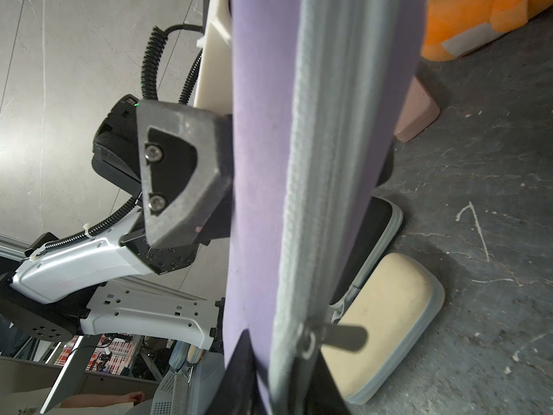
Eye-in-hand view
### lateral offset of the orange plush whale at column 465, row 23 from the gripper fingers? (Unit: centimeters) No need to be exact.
24 right

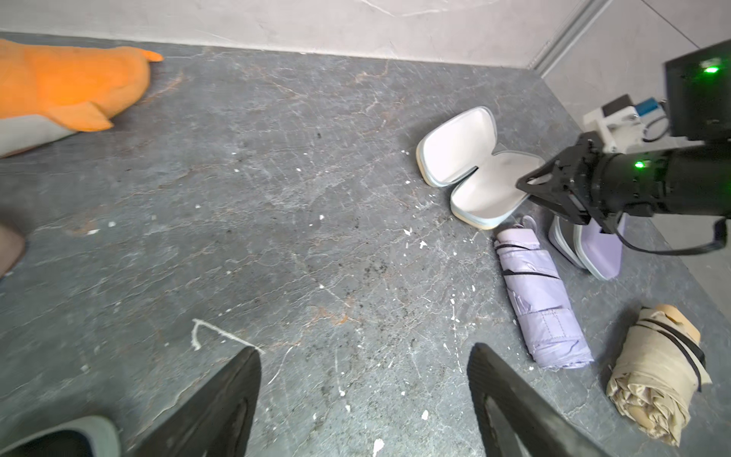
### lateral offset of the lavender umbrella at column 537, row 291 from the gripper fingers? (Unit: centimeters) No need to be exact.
20 right

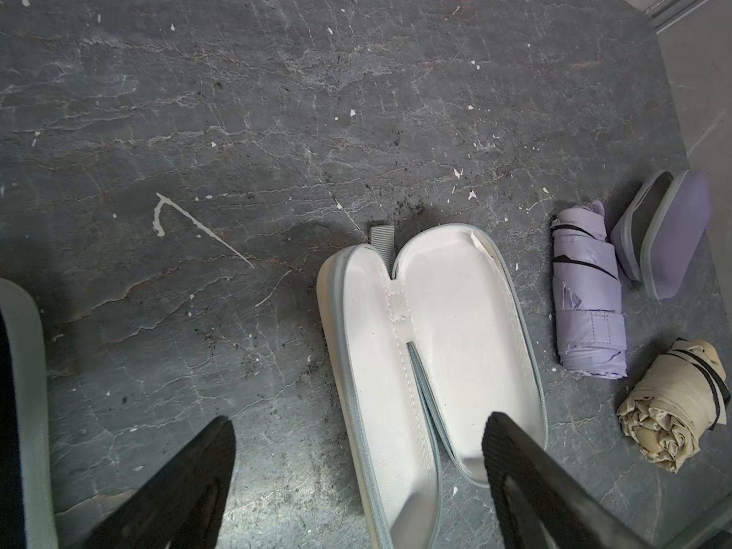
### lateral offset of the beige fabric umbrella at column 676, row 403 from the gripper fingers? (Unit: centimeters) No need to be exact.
32 right

